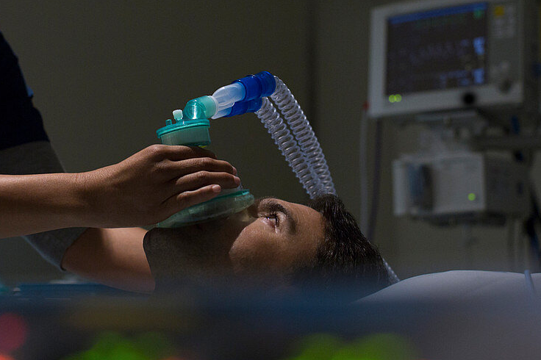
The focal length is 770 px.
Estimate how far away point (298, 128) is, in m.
1.24
